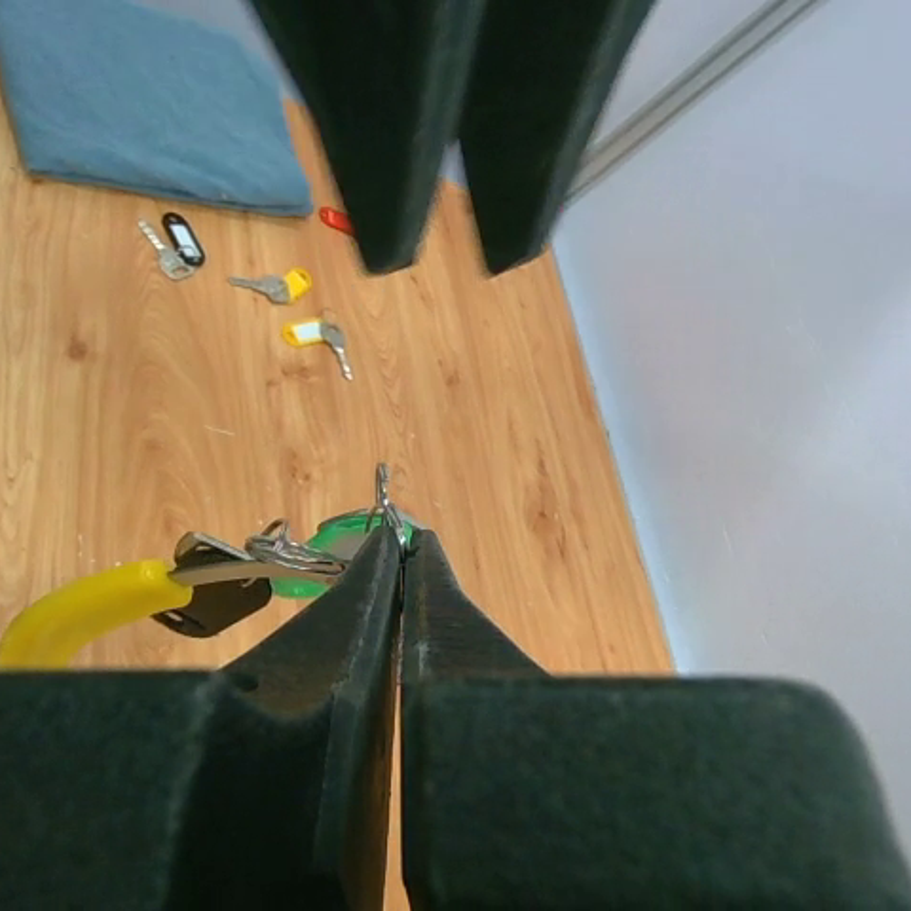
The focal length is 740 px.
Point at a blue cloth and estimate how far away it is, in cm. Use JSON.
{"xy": [128, 95], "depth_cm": 57.2}
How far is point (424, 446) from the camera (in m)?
0.66
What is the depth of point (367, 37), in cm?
10.9
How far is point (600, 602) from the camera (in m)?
0.73
